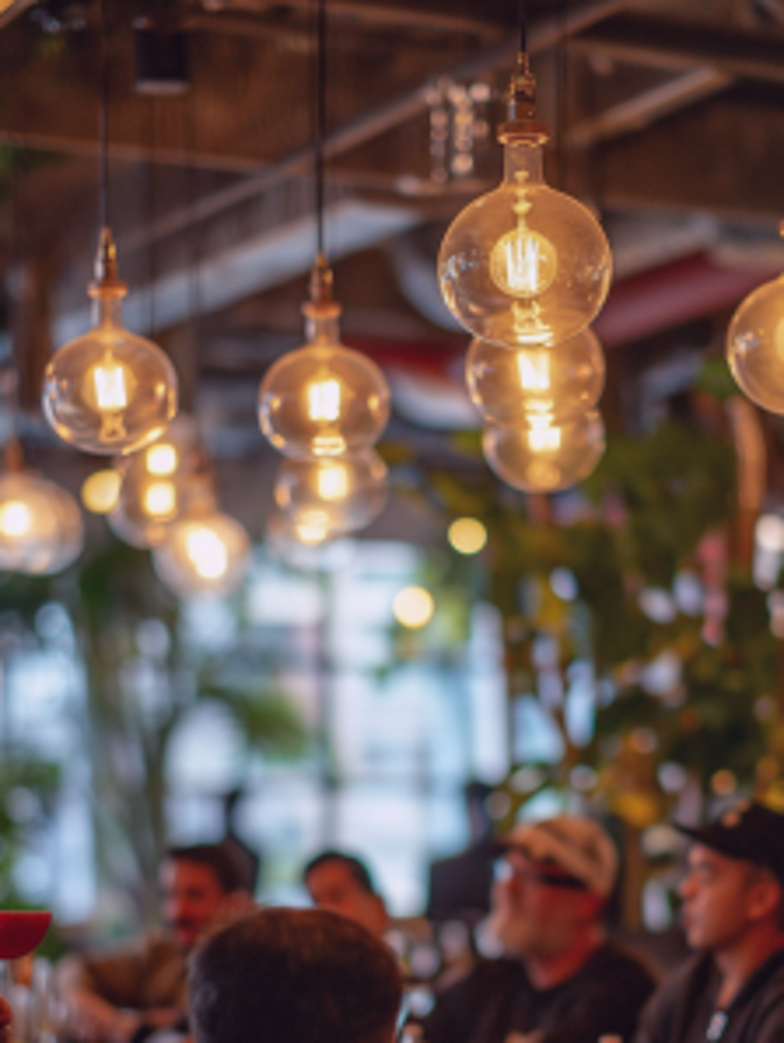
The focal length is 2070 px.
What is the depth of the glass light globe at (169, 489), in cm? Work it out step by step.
Edges: (109, 520), (206, 457)
True span ≈ 29.0 cm
Span in the image = √((206 − 109)² + (520 − 457)²) = 116 px
Depth = focal length × true span ÷ span in the image = 2070 × 29.0 ÷ 116 = 517.5 cm
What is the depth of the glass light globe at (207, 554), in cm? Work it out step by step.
Edges: (154, 554), (248, 554)
True span ≈ 27.0 cm
Span in the image = 248 − 154 = 94 px
Depth = focal length × true span ÷ span in the image = 2070 × 27.0 ÷ 94 = 594.6 cm
